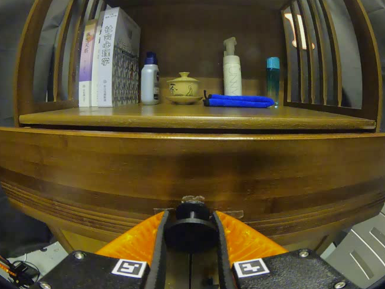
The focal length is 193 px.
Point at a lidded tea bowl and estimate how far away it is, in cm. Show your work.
Pixel: (183, 87)
Edges: (168, 88), (198, 88)
Span in the image = 198 − 168 = 30 px
True span ≈ 6.8 cm
Distance = focal length × true span ÷ span in the image = 193 × 6.8 ÷ 30 = 43.7 cm
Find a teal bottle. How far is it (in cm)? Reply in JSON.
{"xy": [273, 76], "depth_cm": 42.9}
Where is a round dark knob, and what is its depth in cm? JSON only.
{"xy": [191, 229], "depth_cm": 11.6}
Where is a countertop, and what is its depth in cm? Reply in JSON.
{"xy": [197, 117], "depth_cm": 20.0}
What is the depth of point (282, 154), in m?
0.148
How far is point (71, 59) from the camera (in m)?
0.321
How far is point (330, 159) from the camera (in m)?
0.147
